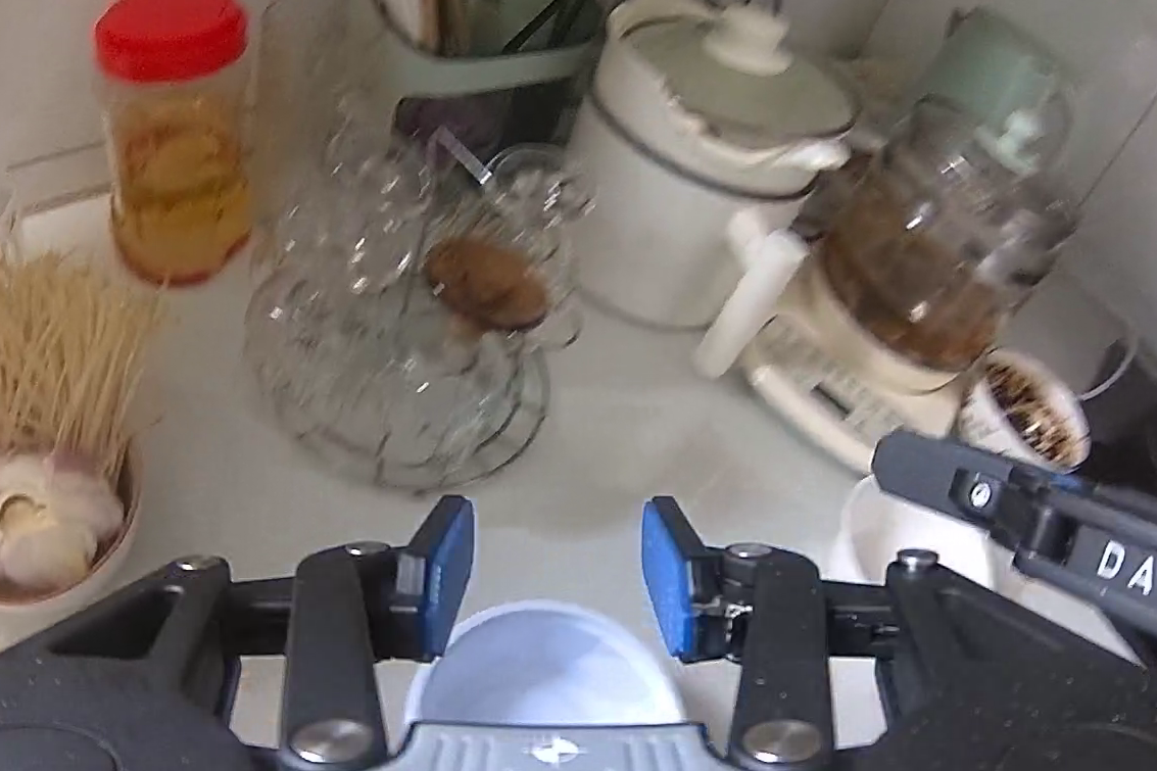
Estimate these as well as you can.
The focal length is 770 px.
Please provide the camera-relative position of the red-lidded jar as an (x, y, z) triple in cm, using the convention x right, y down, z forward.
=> (-21.0, -15.6, 35.6)
